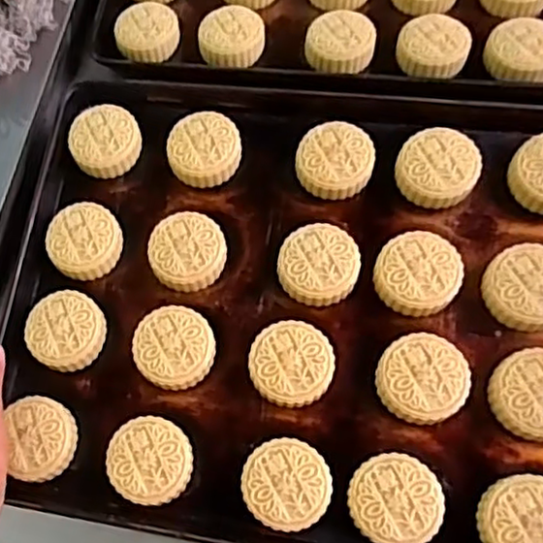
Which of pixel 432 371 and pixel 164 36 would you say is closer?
pixel 432 371

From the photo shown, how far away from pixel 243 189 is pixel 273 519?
292mm

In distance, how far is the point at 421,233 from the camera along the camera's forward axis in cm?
58.8

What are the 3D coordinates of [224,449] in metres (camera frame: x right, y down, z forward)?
(-0.039, 0.145, 0.550)

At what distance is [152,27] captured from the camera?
2.308ft

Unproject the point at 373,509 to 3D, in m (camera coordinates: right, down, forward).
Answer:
(0.073, 0.175, 0.511)

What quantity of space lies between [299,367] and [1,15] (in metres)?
0.469

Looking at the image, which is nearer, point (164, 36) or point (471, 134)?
point (471, 134)

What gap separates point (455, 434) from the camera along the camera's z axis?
553mm

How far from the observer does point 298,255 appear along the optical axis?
1.902 feet

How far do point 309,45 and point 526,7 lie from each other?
0.723 feet

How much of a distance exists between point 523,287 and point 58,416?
38.4 centimetres

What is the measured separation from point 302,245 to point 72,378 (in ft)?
0.749

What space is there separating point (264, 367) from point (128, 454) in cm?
12.8

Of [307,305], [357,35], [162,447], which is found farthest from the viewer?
[357,35]

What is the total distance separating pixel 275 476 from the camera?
20.25 inches

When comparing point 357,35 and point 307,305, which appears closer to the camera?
point 307,305

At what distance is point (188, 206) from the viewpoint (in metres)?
0.628

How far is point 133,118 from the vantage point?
2.086 feet

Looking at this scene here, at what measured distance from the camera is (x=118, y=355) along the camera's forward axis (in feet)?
1.908

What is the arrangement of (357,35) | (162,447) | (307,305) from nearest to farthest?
(162,447)
(307,305)
(357,35)

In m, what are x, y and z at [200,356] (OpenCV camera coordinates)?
(-0.059, 0.070, 0.551)

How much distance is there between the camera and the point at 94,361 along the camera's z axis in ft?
1.896
